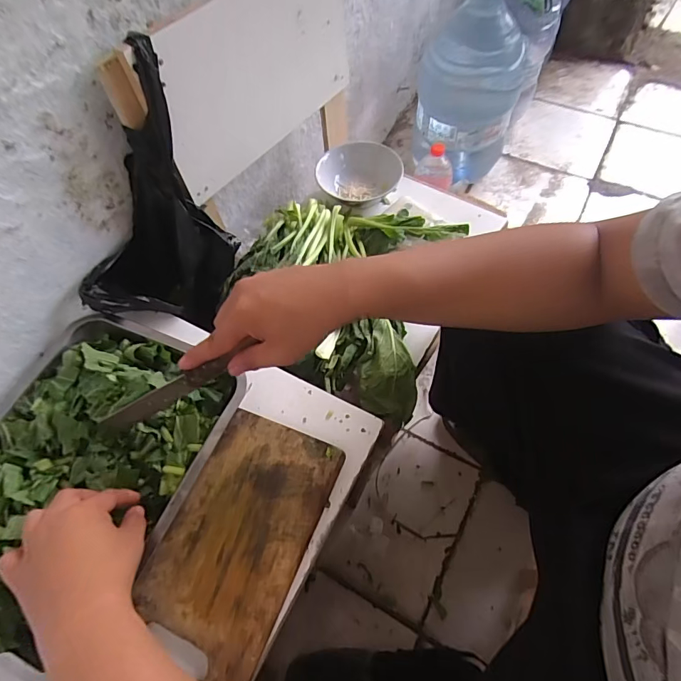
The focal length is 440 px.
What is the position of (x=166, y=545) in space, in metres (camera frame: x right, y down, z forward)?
(-0.180, 0.212, 0.455)

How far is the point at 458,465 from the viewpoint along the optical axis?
83.1cm

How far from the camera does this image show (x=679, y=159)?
45.42 inches

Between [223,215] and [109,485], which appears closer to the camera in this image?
[109,485]

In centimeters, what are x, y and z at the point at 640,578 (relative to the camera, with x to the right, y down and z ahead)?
(23.1, 18.3, 33.8)

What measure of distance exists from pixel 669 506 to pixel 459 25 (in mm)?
913

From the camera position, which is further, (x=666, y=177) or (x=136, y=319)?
(x=666, y=177)

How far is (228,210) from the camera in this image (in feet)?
2.519

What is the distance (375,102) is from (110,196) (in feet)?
2.575

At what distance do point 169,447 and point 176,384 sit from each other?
0.342 ft

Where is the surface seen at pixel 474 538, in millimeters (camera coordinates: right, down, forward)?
(233, 344, 764)

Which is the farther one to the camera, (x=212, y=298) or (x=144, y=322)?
(x=212, y=298)

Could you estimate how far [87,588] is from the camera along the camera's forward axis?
325 mm

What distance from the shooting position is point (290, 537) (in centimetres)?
45.9

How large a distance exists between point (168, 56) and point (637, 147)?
122.9cm

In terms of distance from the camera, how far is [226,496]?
0.480 metres

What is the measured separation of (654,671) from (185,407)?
1.563ft

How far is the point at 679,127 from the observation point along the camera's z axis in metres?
1.218

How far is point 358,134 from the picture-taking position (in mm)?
1120

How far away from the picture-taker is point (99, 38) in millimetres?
470

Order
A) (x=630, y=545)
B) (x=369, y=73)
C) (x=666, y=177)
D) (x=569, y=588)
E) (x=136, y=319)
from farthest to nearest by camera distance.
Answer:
(x=666, y=177) > (x=369, y=73) > (x=136, y=319) > (x=569, y=588) > (x=630, y=545)

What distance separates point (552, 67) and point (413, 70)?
441 mm

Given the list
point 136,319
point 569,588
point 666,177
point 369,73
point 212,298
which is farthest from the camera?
point 666,177
